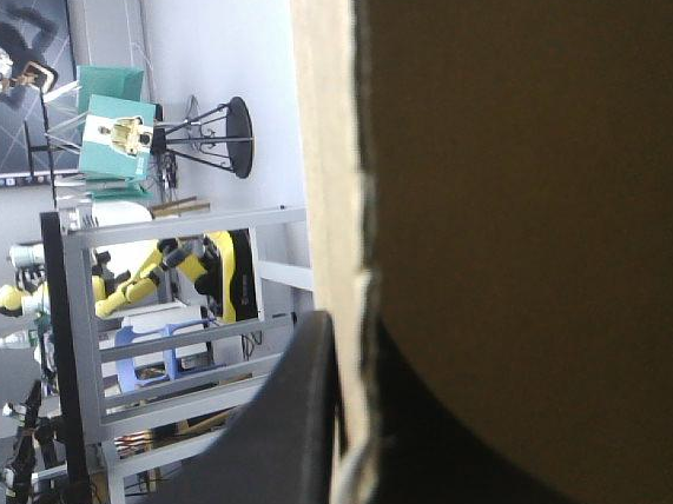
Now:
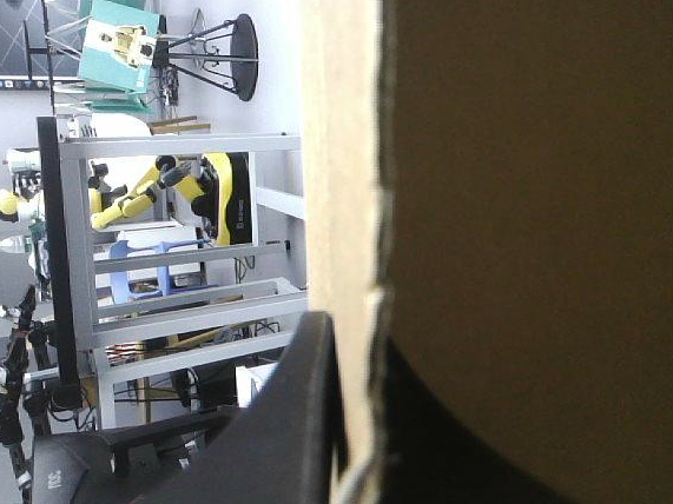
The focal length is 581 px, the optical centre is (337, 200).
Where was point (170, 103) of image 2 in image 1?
[169, 186]
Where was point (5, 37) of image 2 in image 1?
[6, 137]
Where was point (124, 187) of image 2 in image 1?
[127, 273]
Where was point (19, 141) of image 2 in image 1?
[22, 236]
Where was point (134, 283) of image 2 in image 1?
[141, 369]
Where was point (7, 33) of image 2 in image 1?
[8, 134]
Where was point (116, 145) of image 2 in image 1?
[117, 232]
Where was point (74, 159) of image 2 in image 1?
[77, 249]
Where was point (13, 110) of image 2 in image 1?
[15, 206]
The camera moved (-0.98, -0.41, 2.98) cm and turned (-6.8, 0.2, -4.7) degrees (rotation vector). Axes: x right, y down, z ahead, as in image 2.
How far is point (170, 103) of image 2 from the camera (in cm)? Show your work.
Same point in image 1: (169, 186)
Lens distortion: small
Corrected for the turn = (169, 186) rotated by (6.8, -0.2, 4.7) degrees = (169, 102)
Parallax in x = 169 − 170 = -1 px, too small to triangulate
Depth ≈ 470.2 cm
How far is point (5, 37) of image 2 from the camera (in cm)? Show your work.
Same point in image 1: (6, 137)
Lens distortion: small
Corrected for the turn = (6, 137) rotated by (6.8, -0.2, 4.7) degrees = (5, 38)
Parallax in y = 38 − 37 = 1 px, too small to triangulate
Depth ≈ 433.4 cm
